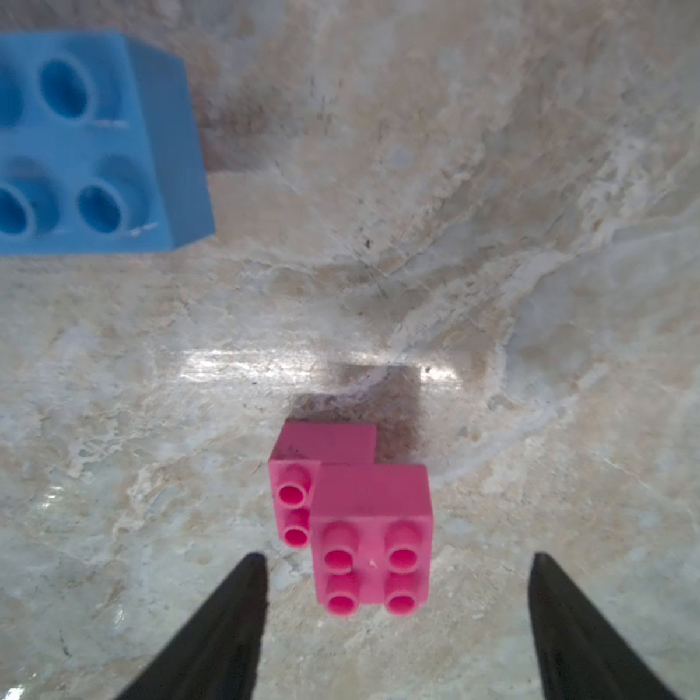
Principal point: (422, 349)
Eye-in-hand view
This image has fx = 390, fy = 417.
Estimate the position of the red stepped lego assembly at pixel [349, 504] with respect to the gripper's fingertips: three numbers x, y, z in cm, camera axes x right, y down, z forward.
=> (-1.5, -1.4, 0.5)
